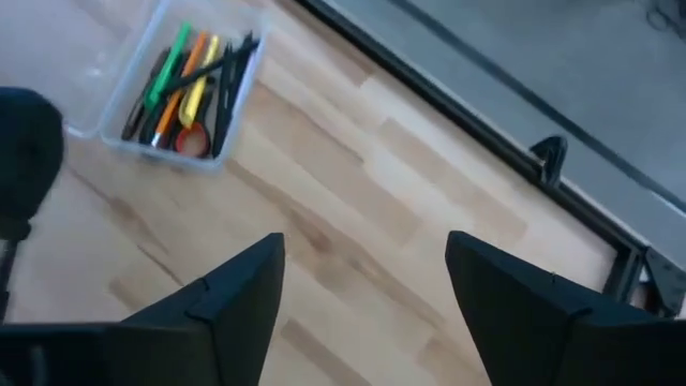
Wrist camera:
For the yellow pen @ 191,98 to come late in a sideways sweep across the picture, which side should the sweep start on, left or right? right
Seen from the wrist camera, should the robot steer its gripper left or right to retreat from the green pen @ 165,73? right
